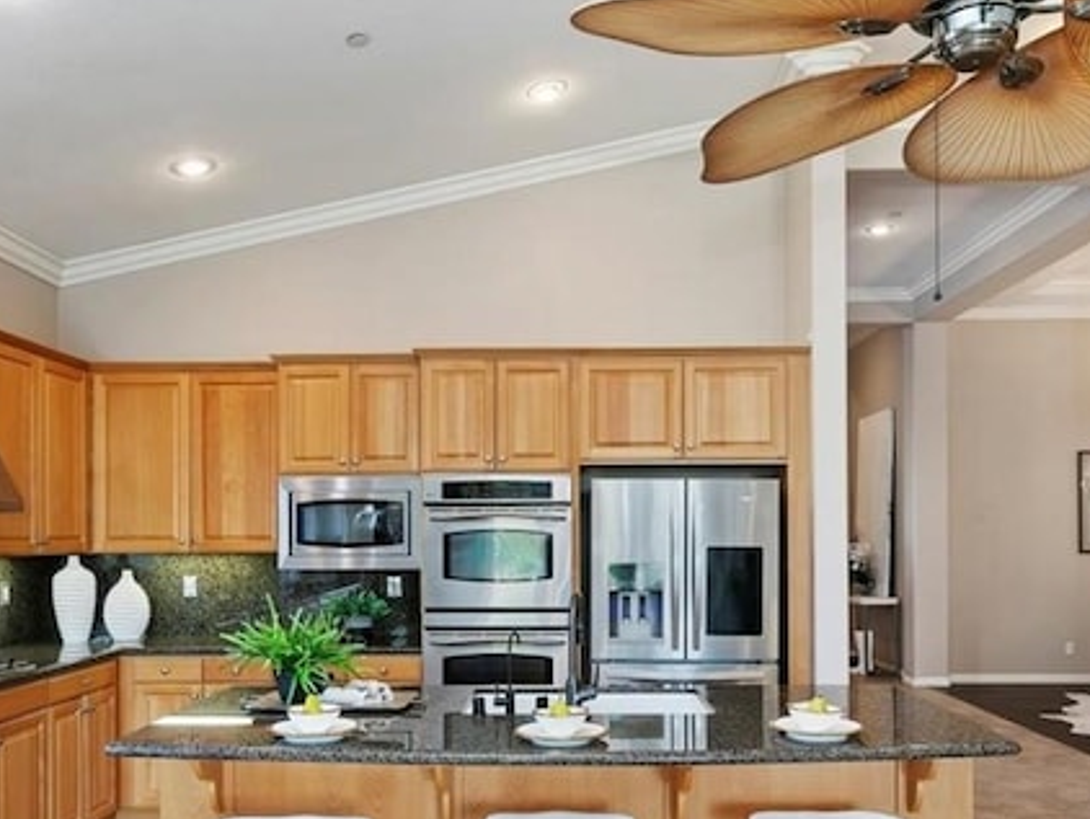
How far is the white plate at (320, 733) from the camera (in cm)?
260.9
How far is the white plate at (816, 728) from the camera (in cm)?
258.5
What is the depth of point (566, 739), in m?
2.510
